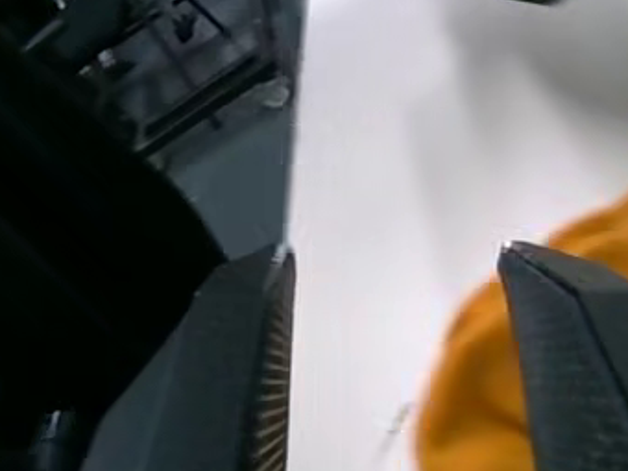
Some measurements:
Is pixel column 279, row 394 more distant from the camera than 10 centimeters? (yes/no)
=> No
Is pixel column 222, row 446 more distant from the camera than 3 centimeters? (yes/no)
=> Yes
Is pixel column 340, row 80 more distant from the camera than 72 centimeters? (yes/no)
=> No
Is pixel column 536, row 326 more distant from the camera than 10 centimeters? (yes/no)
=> No
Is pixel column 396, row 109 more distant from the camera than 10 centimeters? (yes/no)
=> Yes
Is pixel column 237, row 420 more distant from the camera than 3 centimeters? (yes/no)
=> Yes
